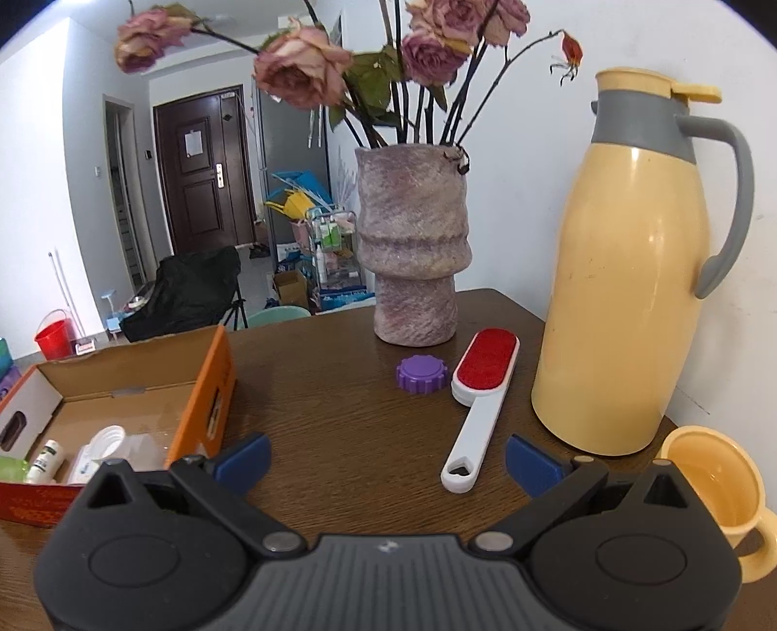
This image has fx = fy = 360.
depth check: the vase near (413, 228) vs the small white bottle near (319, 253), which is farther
the small white bottle

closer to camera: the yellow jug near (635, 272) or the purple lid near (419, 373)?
the yellow jug

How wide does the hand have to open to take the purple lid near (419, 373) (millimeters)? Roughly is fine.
approx. 54mm

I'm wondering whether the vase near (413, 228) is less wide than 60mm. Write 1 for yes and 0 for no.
0

